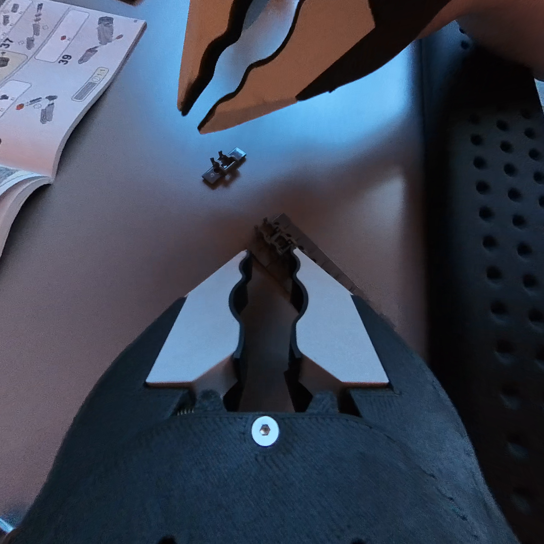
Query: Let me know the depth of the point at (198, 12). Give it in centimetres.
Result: 10.1 cm
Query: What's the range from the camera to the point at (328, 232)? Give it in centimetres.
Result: 16.7 cm
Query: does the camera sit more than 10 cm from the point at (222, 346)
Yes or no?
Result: no
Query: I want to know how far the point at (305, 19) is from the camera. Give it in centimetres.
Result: 9.7 cm
